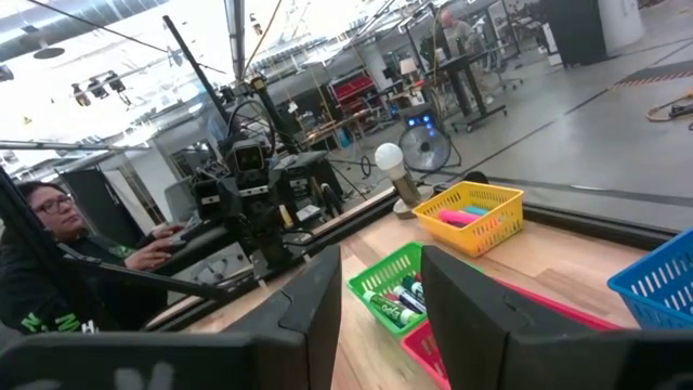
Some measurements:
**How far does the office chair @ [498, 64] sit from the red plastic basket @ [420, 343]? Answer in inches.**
about 202 inches

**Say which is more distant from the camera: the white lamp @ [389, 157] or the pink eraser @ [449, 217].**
the white lamp

